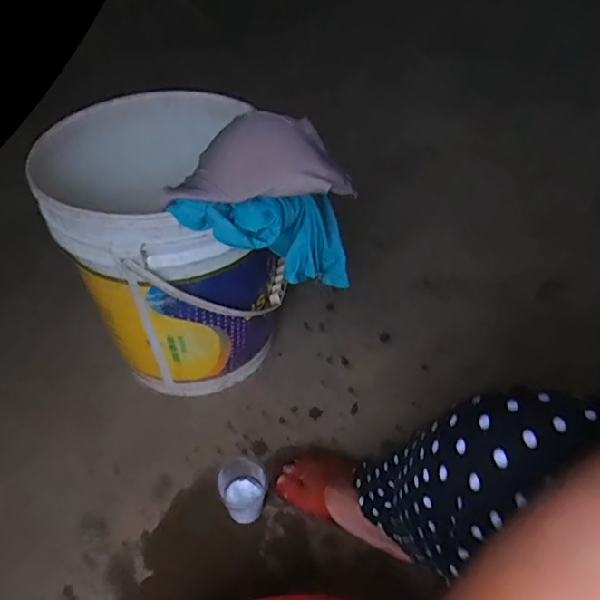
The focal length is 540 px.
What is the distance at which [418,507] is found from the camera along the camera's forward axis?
0.372 metres

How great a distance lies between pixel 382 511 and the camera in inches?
20.30

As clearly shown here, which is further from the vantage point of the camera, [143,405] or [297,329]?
[297,329]

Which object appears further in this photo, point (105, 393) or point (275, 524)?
point (105, 393)

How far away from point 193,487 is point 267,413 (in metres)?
0.155

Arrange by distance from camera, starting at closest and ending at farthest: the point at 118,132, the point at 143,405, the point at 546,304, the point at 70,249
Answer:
1. the point at 70,249
2. the point at 118,132
3. the point at 143,405
4. the point at 546,304

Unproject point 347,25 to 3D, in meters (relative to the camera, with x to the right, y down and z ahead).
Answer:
(0.073, -0.421, 0.834)

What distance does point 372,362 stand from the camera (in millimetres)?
889

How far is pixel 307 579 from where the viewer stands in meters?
0.666

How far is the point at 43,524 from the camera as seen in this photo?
71.7 cm

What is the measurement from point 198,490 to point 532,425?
53.6 cm

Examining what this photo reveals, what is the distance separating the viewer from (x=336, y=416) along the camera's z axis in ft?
2.692

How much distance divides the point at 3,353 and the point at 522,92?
89.0 centimetres

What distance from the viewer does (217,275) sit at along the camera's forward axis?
672mm

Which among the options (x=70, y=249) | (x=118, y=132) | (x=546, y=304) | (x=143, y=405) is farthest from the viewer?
(x=546, y=304)

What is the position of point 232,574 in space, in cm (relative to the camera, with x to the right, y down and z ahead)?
(-8.3, 33.7, 66.8)

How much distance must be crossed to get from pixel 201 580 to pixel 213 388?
0.267 m

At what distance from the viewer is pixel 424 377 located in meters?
0.863

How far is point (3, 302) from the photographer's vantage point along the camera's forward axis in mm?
879

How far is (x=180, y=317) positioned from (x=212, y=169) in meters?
0.207

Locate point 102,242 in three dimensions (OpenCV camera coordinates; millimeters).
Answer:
(-220, -64, 605)

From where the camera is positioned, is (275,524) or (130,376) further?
(130,376)

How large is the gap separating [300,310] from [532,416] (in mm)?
668
